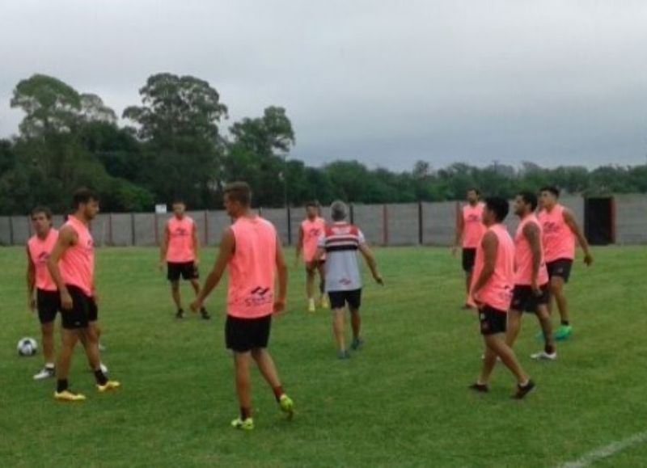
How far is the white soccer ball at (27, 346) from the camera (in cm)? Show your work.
Opposite edges: (16, 346), (38, 346)
Real span ≈ 28.9 cm
Span in pixels = 38 − 16 = 22 px
Focal length ≈ 960 px
Distance = focal length × real span ÷ span in pixels = 960 × 28.9 ÷ 22 = 1261.1 cm
